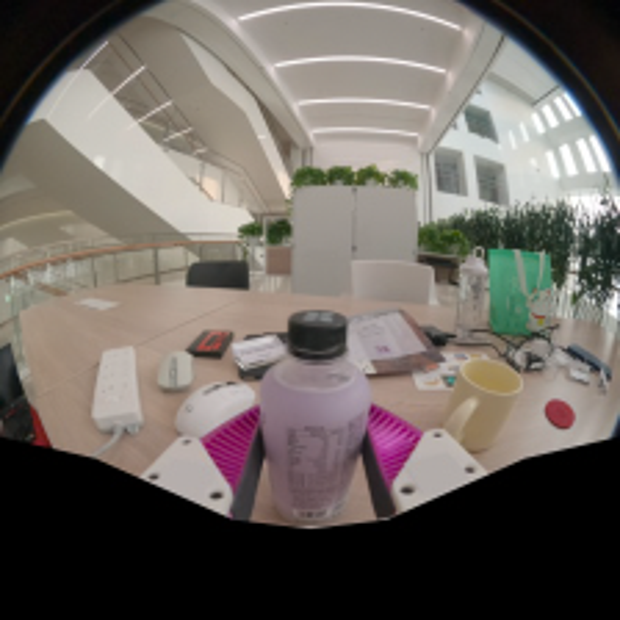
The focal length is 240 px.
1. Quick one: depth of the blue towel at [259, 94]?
This image doesn't seem to have a blue towel in it.
